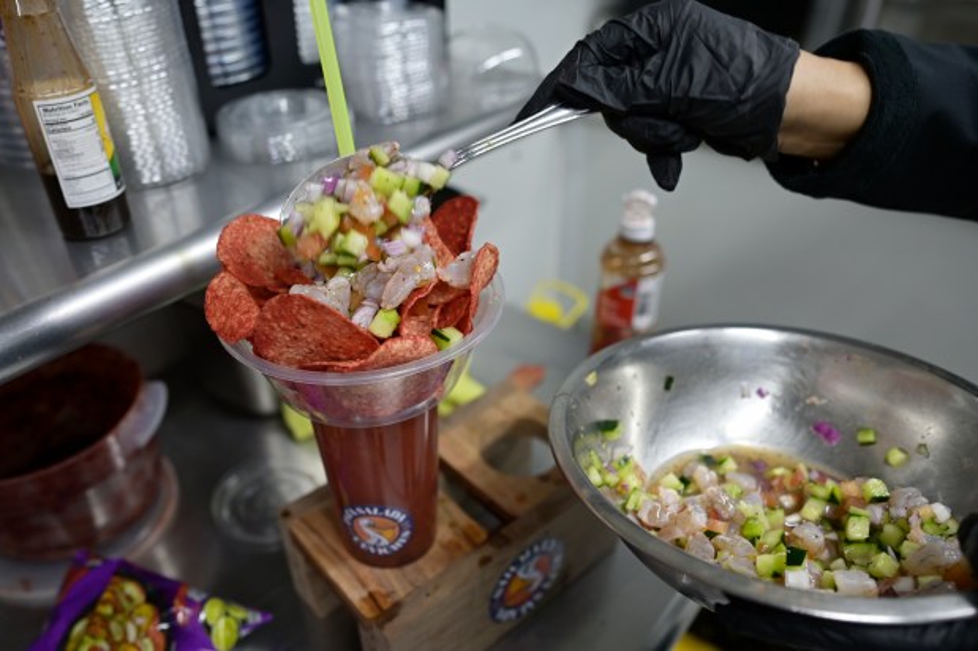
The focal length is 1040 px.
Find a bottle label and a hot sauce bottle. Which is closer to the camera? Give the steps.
Bottle label: at (81, 147), depth ~ 58.8 cm
Hot sauce bottle: at (629, 275), depth ~ 89.7 cm
Comparison: 58.8 < 89.7
Closer: bottle label
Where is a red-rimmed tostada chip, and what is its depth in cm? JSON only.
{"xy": [307, 334], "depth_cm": 50.3}
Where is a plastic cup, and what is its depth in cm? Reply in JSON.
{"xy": [381, 440], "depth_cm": 57.3}
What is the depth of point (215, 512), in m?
0.752
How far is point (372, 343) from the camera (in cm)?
50.5
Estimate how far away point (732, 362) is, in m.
0.668
